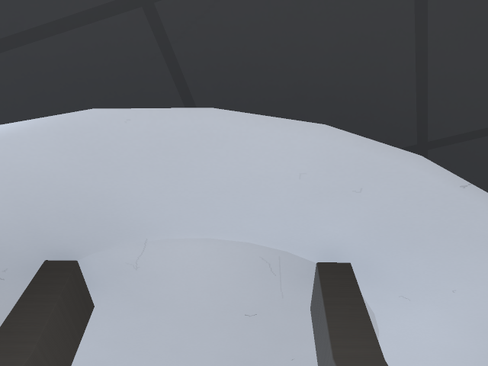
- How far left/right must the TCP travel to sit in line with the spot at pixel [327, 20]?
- Approximately 3 cm to the right.
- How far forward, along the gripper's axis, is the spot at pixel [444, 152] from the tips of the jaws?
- About 1 cm, forward only.
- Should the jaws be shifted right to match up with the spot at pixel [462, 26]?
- Yes.
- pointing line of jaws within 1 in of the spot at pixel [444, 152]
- No.
